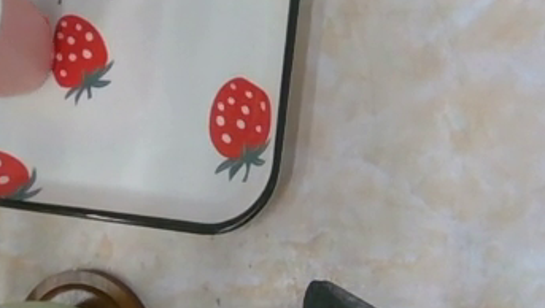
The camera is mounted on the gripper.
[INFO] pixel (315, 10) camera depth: 44.5 centimetres
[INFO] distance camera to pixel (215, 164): 44.6 centimetres
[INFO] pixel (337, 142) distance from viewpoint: 43.2 centimetres
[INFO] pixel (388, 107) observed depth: 42.7 centimetres
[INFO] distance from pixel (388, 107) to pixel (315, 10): 7.6 centimetres
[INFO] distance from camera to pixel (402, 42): 42.9 centimetres
